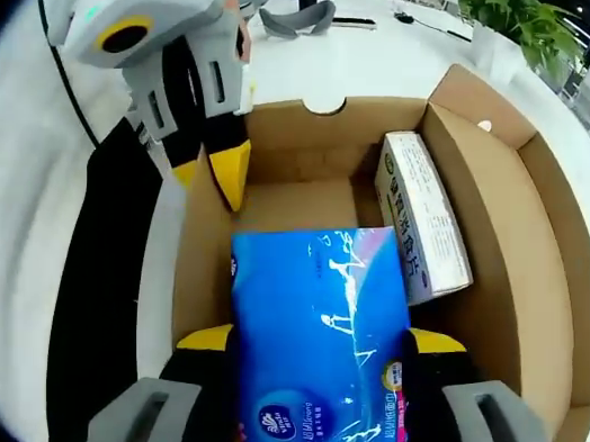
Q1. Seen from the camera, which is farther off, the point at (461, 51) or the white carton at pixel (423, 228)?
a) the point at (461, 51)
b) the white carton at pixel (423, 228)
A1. a

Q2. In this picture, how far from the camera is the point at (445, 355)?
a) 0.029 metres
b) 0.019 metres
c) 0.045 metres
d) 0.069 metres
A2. d

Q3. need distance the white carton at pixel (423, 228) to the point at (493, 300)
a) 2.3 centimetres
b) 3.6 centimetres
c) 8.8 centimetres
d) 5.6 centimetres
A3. d

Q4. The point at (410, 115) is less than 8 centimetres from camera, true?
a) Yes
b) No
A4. b

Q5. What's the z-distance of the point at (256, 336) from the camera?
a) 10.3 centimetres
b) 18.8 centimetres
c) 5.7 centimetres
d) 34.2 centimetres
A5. a

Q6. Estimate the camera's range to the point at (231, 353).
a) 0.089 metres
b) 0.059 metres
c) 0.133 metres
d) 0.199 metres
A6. a

